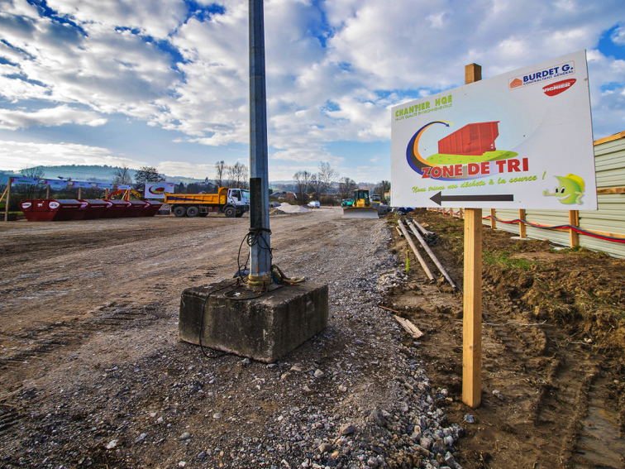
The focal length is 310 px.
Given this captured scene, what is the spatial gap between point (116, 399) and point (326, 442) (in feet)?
5.83

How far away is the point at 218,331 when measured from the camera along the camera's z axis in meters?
3.35

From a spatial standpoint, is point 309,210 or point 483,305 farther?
point 309,210

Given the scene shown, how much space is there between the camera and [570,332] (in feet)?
13.8

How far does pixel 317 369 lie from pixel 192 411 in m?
1.20

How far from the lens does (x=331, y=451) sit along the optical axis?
2152mm

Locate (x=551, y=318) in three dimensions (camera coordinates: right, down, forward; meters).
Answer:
(3.45, 1.20, 4.54)

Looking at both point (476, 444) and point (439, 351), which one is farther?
point (439, 351)

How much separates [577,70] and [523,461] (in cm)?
272

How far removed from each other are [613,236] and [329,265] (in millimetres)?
5887

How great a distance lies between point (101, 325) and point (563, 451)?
503 centimetres

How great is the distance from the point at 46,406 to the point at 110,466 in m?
1.01

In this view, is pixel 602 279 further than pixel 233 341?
Yes

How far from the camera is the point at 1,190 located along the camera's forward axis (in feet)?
94.7

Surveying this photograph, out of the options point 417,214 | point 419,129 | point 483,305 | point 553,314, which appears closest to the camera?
point 419,129

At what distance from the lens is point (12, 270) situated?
684 centimetres

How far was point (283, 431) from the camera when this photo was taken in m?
2.32

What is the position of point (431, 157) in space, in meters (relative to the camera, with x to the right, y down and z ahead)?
(1.10, -0.71, 2.91)

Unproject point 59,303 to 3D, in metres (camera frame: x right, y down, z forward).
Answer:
(-3.99, 1.10, 4.96)

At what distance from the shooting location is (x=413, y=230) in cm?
1163

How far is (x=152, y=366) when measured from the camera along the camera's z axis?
3138mm

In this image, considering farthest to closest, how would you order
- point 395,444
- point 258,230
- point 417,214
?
1. point 417,214
2. point 258,230
3. point 395,444

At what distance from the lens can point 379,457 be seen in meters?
2.11
